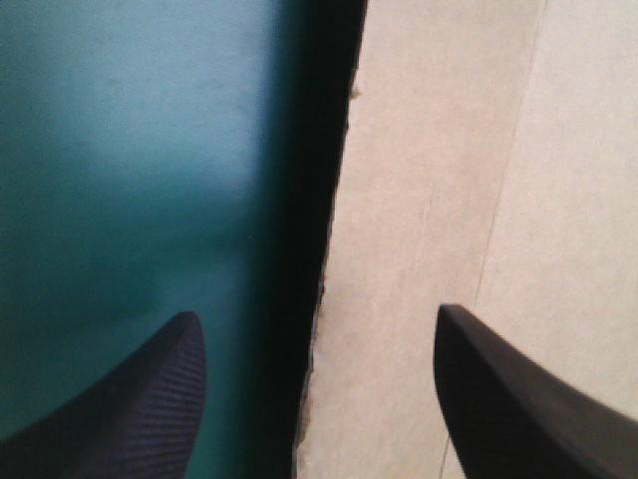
the surface at (x=93, y=86) depth estimate (cm)	12.7
the surface at (x=598, y=432) depth (cm)	6.7
the surface at (x=156, y=288) camera range (cm)	14.7
the surface at (x=108, y=394) depth (cm)	8.1
